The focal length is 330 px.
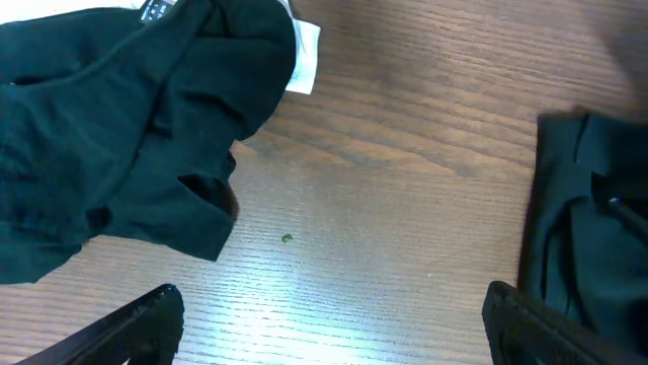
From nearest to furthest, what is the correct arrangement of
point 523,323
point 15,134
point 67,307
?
point 523,323, point 15,134, point 67,307

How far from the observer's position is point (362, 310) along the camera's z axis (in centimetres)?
26.4

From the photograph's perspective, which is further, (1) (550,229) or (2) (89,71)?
(1) (550,229)

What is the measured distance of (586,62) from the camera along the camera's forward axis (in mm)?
280

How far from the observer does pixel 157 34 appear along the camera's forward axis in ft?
0.65

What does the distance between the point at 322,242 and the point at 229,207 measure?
0.08 meters

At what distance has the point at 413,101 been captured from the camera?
268mm

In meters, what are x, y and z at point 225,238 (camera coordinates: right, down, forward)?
(-0.075, 0.041, 0.243)

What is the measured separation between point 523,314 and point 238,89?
0.676 feet

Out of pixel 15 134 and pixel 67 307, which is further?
pixel 67 307

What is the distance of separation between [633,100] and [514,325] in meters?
0.32

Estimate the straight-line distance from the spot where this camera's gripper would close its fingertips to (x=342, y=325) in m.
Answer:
0.19

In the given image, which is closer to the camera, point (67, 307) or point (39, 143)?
point (39, 143)

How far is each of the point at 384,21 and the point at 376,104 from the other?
0.07m

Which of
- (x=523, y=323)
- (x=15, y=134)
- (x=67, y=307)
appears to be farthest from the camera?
(x=67, y=307)

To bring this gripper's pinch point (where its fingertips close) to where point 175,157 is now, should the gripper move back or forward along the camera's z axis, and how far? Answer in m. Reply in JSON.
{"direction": "forward", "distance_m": 0.117}

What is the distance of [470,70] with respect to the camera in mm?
272

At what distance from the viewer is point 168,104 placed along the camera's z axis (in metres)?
0.22

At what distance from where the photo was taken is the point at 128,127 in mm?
202

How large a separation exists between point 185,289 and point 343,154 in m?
0.16

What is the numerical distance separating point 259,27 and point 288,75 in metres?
0.04

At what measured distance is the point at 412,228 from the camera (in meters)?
0.27

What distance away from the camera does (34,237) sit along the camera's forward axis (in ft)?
0.64

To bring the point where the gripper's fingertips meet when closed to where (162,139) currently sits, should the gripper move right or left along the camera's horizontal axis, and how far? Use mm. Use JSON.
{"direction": "left", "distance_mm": 105}

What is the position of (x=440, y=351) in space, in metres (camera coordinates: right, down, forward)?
(0.094, 0.139, 0.269)

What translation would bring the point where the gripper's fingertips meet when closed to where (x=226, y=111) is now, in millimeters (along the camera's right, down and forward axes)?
(-69, -84, 133)

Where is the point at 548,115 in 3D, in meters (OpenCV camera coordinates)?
(0.189, -0.058, 0.277)
